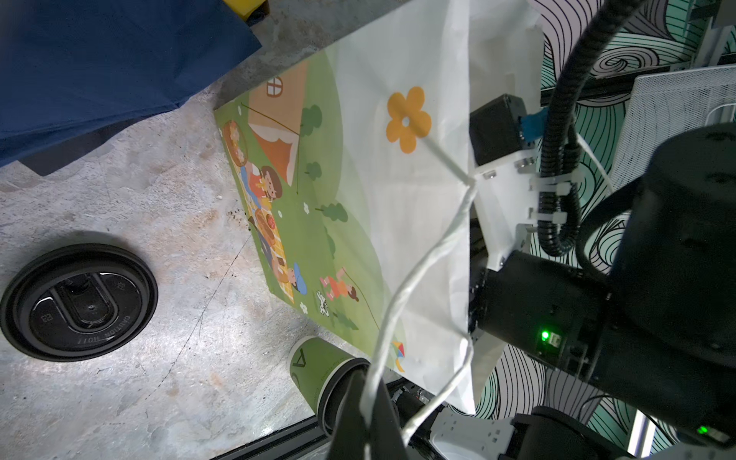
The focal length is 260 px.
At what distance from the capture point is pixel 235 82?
279 millimetres

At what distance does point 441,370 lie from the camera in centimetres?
13.9

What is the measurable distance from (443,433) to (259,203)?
1.267ft

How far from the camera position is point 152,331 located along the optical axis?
261 mm

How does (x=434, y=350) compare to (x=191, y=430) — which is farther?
(x=191, y=430)

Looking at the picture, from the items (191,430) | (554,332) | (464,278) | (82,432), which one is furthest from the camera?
(191,430)

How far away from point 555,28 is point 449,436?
74.5cm

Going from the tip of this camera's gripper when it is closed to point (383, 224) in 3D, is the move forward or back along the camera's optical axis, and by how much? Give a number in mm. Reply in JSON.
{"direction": "forward", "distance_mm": 33}

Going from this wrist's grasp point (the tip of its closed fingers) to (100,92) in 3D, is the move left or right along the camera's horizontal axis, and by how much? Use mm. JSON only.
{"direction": "left", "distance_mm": 164}

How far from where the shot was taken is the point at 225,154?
282mm

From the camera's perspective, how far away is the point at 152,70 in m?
0.188

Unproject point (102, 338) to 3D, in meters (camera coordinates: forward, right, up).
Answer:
(0.216, -0.219, -0.079)

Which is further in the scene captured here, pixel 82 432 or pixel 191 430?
pixel 191 430

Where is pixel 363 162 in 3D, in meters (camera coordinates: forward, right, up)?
(0.122, 0.000, 0.033)

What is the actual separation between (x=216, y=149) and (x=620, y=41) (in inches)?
31.07

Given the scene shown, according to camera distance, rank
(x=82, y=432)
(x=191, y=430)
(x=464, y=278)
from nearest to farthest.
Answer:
(x=464, y=278)
(x=82, y=432)
(x=191, y=430)

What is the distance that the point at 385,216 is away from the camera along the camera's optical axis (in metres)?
0.124

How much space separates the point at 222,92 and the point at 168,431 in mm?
349

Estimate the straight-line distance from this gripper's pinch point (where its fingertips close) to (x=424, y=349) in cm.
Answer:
5.9

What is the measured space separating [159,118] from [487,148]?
283mm

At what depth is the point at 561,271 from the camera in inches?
5.79

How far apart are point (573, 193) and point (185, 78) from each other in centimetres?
27.8

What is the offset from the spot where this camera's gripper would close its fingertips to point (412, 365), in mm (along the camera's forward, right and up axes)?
(57, 30, -20)

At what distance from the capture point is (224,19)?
0.217 metres

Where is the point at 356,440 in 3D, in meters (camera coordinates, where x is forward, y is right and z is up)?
(0.063, -0.002, -0.047)

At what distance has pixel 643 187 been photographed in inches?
3.72

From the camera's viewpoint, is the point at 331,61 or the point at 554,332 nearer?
the point at 331,61
